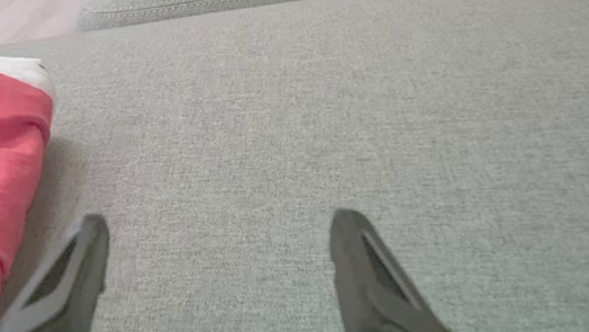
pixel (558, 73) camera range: 0.26 meters
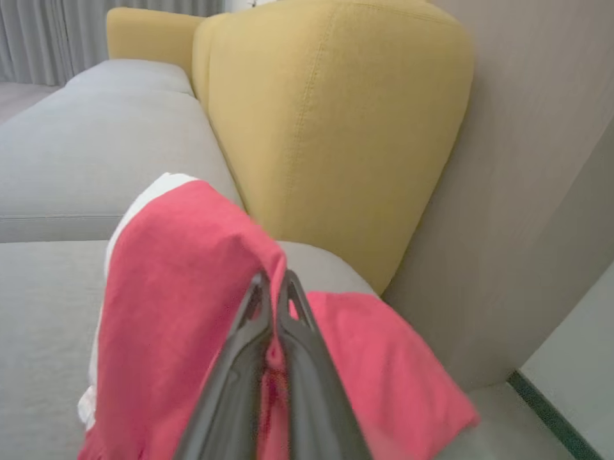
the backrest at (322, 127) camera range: 0.47 meters
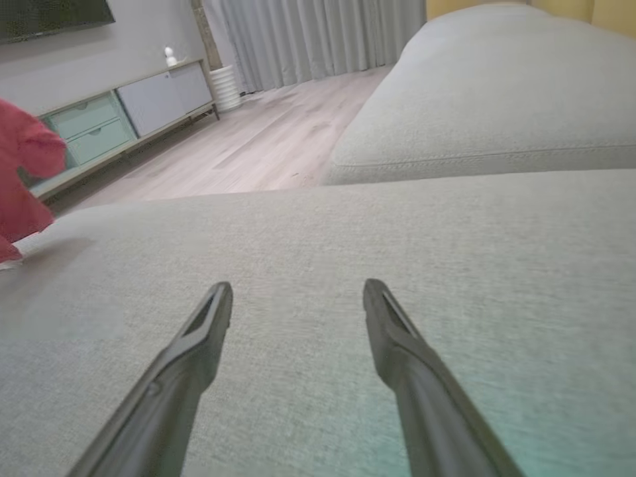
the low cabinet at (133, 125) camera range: 2.11 meters
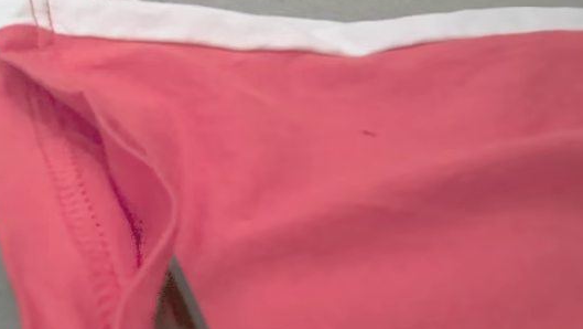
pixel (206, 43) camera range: 0.17 meters
